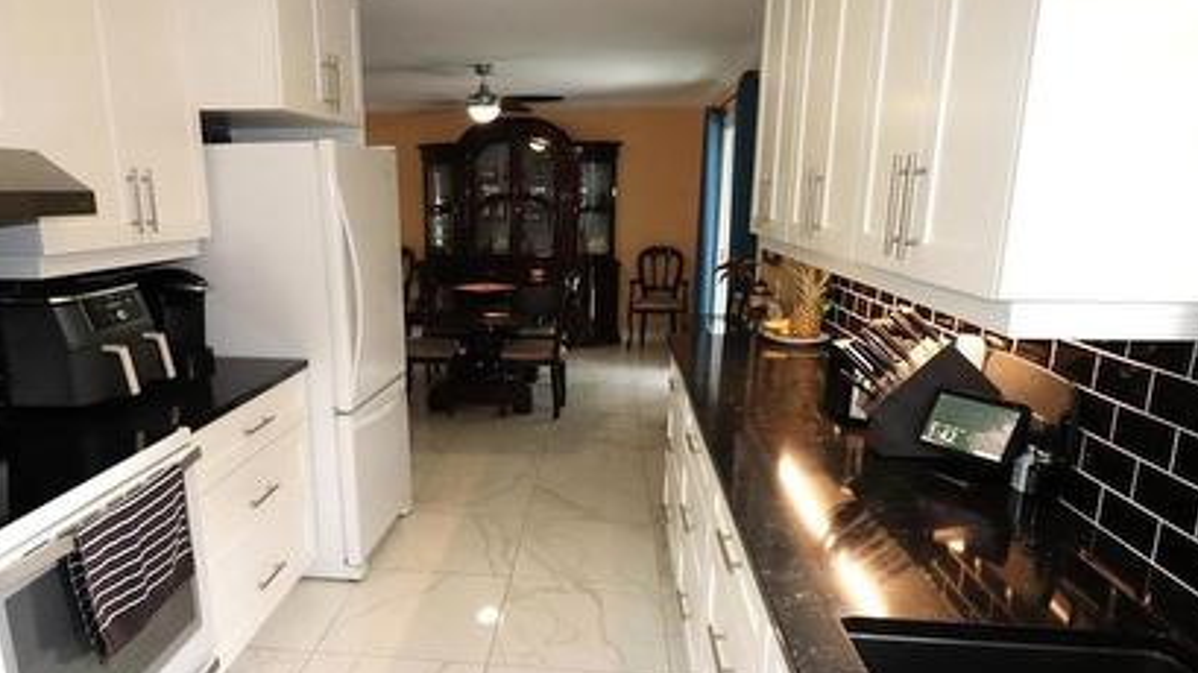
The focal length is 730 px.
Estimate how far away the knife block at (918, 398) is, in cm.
162.0
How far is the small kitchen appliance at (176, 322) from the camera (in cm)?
234.2
